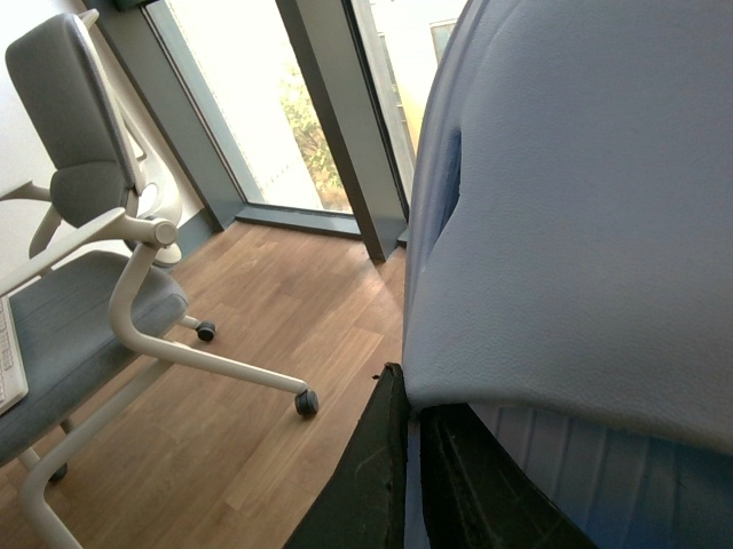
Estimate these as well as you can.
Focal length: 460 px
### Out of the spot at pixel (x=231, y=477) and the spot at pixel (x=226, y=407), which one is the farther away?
The spot at pixel (x=226, y=407)

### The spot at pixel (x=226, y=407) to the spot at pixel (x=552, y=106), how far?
1.099m

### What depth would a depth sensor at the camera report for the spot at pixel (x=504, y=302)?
0.070m

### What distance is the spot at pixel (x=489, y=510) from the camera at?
0.060m

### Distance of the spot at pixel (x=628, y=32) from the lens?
0.070m

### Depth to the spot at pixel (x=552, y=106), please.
0.074m

